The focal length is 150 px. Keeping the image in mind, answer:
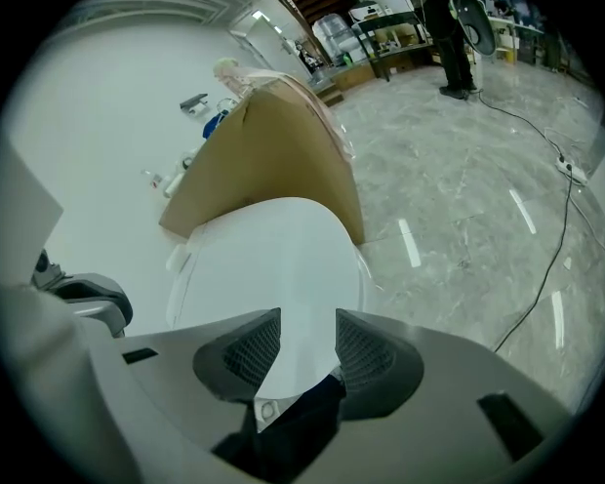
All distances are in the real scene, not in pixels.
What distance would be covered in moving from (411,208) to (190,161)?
0.909m

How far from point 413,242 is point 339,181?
411 mm

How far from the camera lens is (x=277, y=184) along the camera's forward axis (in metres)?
0.368

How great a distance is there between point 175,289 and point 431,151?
55.69 inches

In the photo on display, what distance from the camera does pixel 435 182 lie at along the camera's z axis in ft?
1.756

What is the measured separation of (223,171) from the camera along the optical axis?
13.00 inches

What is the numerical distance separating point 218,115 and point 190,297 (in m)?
0.636

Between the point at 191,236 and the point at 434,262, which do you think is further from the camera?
the point at 191,236

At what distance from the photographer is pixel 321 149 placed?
0.331 meters

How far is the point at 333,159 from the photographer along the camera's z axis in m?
0.396

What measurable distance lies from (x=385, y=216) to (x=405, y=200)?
0.127 m

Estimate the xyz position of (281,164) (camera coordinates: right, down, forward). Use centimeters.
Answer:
(-4.9, -17.9, 31.6)

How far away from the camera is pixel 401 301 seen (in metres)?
0.471

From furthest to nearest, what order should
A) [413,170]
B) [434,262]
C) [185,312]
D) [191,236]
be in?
[413,170]
[191,236]
[434,262]
[185,312]

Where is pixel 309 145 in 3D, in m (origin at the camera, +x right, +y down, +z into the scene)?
(0.015, -0.217, 0.297)

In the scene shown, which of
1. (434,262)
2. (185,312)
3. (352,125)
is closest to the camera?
(185,312)

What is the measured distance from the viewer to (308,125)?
289 mm

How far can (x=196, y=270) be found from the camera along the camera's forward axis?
0.386 m

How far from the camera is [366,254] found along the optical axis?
0.629 m

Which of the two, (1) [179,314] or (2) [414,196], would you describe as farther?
(2) [414,196]

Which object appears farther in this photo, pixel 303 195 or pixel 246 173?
pixel 303 195

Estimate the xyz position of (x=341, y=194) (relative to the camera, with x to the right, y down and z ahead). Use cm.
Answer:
(11.8, -14.5, 43.1)

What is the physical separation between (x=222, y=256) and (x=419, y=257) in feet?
2.196
